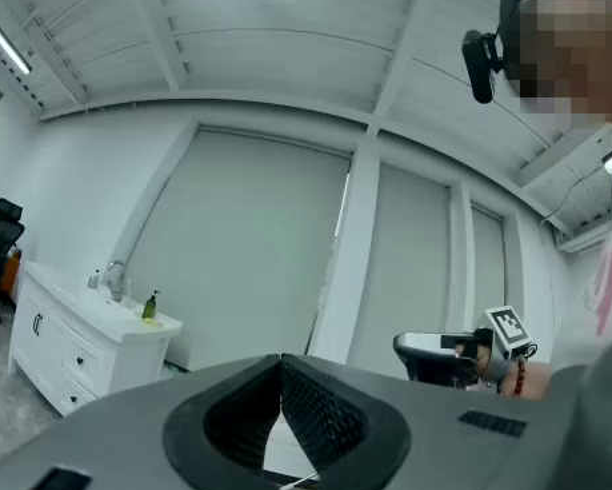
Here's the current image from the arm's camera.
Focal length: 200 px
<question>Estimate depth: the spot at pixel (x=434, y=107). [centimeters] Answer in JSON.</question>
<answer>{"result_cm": 142.9}</answer>
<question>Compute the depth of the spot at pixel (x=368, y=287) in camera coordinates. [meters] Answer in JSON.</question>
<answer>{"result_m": 1.422}</answer>
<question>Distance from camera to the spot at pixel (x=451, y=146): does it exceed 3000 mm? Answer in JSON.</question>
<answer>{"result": false}</answer>
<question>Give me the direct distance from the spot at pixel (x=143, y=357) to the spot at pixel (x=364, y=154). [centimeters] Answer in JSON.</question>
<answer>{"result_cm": 205.5}</answer>
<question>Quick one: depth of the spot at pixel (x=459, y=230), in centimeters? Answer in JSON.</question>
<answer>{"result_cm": 159.9}</answer>
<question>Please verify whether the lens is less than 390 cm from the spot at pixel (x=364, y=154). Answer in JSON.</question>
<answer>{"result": true}</answer>
